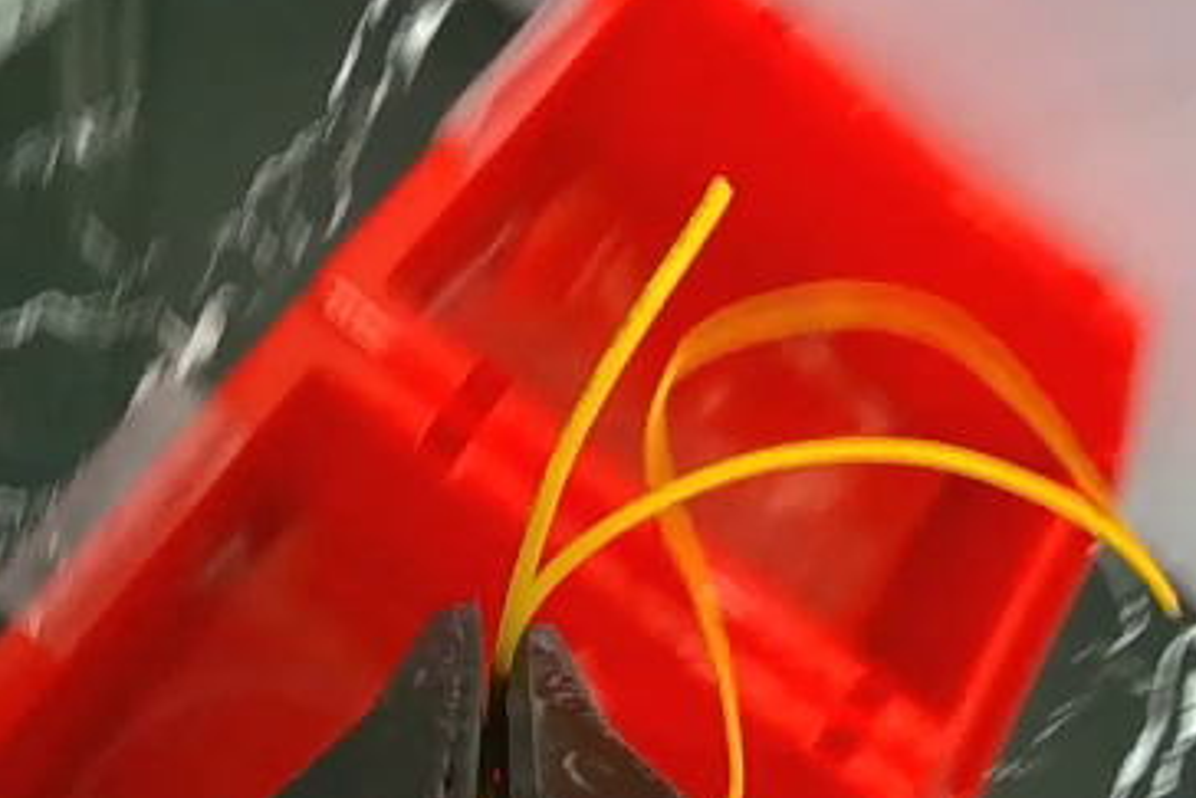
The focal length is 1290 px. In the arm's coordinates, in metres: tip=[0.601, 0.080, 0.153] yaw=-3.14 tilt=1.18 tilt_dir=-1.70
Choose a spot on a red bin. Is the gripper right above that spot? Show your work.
Red bin: pixel (964, 284)
Going straight down, the gripper lands at: (310, 756)
Gap right in the picture ≈ 0.134 m
Gap up in the picture ≈ 0.108 m
Picture right, in the arm's axes = (cos(yaw), sin(yaw)) = (cos(-3.14), sin(-3.14)) = (-1.000, -0.002)
Picture up, in the arm's axes = (-sin(yaw), cos(yaw)) = (0.002, -1.000)
Move = gap right * picture right + gap up * picture up = 0.134 * (-1.000, -0.002) + 0.108 * (0.002, -1.000) = (-0.134, -0.108) m
Goal = tip + move = (0.601, 0.080) + (-0.134, -0.108) = (0.467, -0.028) m
Distance to move = sqrt((-0.134)^2 + (-0.108)^2) = 0.172 m
Lined up (within 0.02 m)? 0.172 >= 0.02, so no
